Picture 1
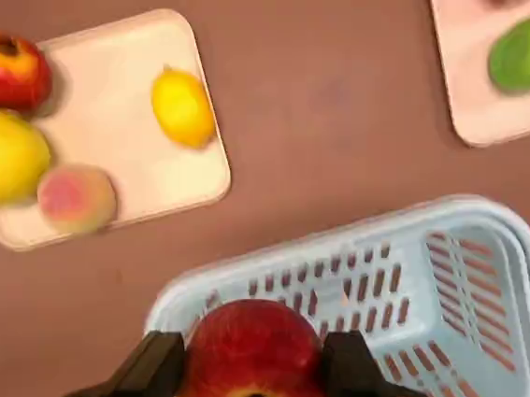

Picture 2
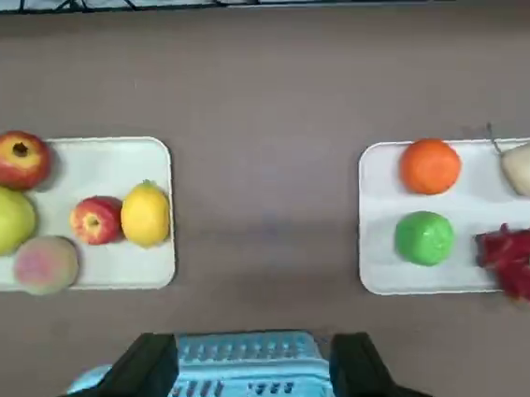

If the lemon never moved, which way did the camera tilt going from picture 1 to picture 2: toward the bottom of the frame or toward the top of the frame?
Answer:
toward the top of the frame
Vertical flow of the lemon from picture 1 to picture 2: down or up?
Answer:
down
